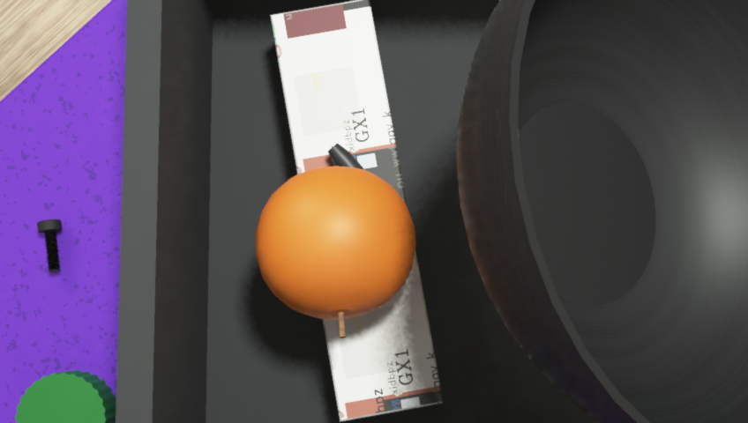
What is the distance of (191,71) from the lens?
0.436 metres

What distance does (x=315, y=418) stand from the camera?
0.472 metres

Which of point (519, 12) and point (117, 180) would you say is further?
point (117, 180)

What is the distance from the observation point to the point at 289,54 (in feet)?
1.479

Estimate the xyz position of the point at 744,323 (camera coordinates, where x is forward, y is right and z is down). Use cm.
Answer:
(38.1, 14.4, 4.4)

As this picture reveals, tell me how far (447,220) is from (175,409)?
163 mm

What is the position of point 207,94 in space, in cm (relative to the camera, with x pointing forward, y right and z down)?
(47.8, -8.1, -5.7)

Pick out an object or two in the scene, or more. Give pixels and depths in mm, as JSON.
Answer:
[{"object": "box", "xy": [359, 122], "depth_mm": 447}]

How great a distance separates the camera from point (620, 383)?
1.147 feet

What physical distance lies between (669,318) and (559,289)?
5.3cm

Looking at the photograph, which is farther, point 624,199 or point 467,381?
point 467,381

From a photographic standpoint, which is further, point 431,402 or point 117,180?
point 117,180

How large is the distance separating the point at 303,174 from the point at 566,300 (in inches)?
4.58

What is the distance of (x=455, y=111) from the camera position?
489 mm

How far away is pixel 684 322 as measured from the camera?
1.255 ft

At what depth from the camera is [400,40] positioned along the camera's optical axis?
0.493 metres

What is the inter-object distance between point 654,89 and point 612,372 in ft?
0.392

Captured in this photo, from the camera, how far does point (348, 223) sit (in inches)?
14.81
